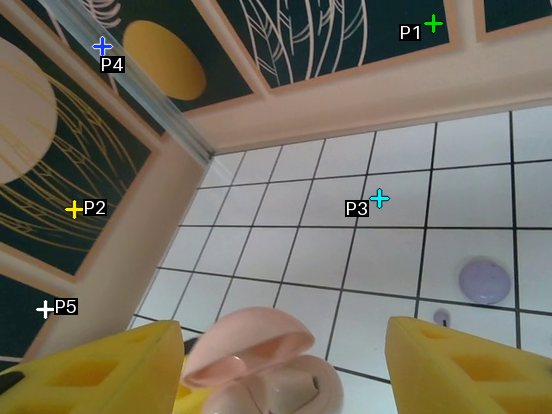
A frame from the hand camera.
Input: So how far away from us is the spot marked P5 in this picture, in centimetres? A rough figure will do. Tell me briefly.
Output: The depth is 59 centimetres.
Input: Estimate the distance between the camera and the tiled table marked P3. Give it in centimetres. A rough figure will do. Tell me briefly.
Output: The depth is 52 centimetres.
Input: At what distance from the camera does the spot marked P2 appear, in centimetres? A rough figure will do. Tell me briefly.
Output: I'd estimate 63 centimetres.
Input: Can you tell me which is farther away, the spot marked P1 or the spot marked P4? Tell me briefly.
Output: That would be the spot marked P4.
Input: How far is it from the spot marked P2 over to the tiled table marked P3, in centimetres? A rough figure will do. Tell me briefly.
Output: Just about 55 centimetres.
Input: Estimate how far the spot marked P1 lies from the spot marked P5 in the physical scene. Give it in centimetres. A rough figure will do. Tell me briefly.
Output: About 76 centimetres.
